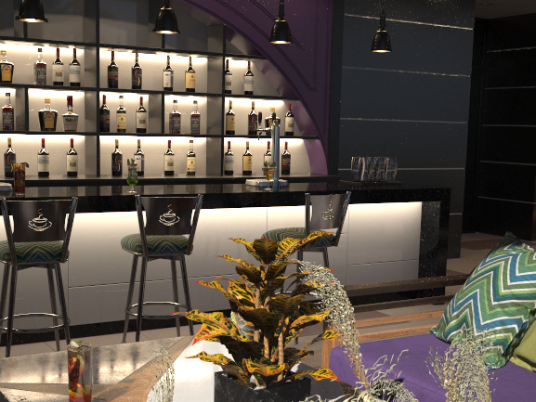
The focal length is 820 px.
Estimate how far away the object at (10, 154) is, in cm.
619.6
